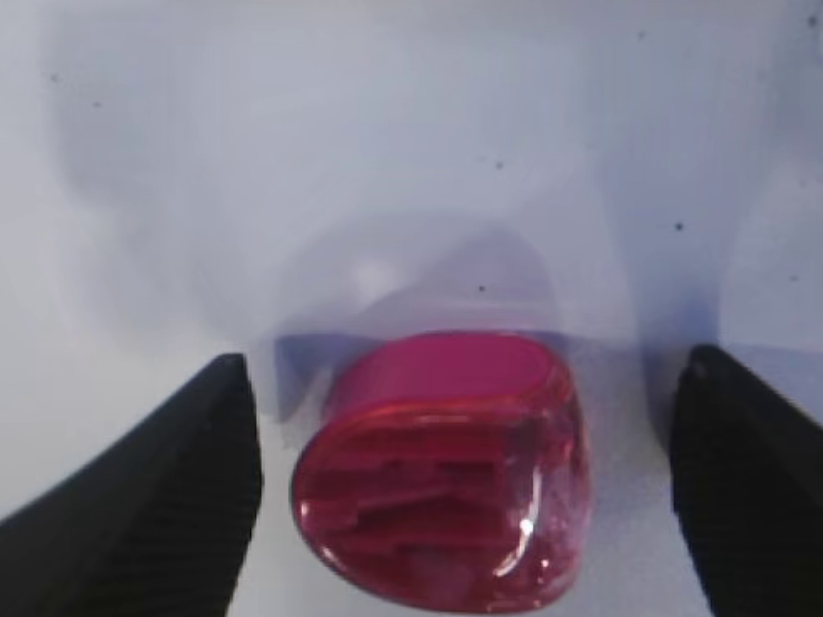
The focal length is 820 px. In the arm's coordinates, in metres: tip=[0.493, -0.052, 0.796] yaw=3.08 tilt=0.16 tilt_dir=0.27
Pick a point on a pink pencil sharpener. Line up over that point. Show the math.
Pink pencil sharpener: pixel (443, 478)
Where the gripper would land: (461, 373)
Offset right in the image ≈ 0.000 m
Offset up in the image ≈ -0.006 m
Image right, in the arm's axes = (cos(yaw), sin(yaw)) = (cos(3.08), sin(3.08)) = (-0.998, 0.062)
Image up, in the arm's axes = (-sin(yaw), cos(yaw)) = (-0.062, -0.998)
Move = offset right × image right + offset up × image up = 0.000 × (-0.998, 0.062) + (-0.006) × (-0.062, -0.998) = (0.000, 0.006) m
Target = tip + move = (0.493, -0.052) + (0.000, 0.006) = (0.493, -0.046) m
Length of the move = √(0.000² + 0.006²) = 0.006 m
Lined up to begin with (within 0.02 m)? 0.006 < 0.02, so yes
